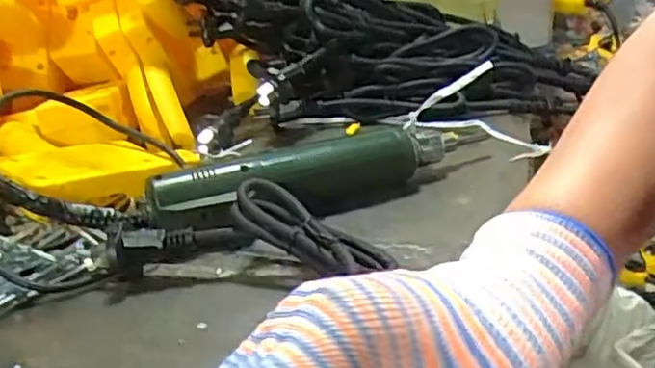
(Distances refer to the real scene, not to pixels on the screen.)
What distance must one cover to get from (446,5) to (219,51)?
24.2 cm

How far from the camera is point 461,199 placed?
0.45m

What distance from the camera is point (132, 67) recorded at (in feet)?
1.87

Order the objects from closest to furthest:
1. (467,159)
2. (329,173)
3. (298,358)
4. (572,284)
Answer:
(298,358) < (572,284) < (329,173) < (467,159)

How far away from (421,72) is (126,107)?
260 mm

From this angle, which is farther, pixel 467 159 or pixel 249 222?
pixel 467 159

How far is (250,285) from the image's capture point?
1.225 feet

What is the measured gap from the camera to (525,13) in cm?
70.2

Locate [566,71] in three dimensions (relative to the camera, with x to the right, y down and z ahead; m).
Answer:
(0.234, -0.109, 0.649)

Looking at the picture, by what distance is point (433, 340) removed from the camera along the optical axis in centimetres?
17.6

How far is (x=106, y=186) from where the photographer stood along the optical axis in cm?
43.8

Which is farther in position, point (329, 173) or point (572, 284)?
point (329, 173)

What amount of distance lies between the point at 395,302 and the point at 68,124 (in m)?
0.42

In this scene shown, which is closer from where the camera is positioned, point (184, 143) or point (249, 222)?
point (249, 222)

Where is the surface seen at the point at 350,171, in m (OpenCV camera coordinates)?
(0.015, -0.008, 0.448)

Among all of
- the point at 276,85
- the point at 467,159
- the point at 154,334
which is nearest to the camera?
the point at 154,334

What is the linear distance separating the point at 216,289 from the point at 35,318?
10.0 cm

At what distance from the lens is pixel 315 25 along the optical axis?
59.1 centimetres

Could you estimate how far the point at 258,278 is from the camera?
1.255ft

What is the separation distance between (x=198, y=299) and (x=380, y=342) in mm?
217

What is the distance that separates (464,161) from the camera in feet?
1.64

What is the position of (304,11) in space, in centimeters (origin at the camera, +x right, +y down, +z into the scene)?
(-2.0, -15.4, 59.2)

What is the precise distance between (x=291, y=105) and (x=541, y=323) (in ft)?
1.37
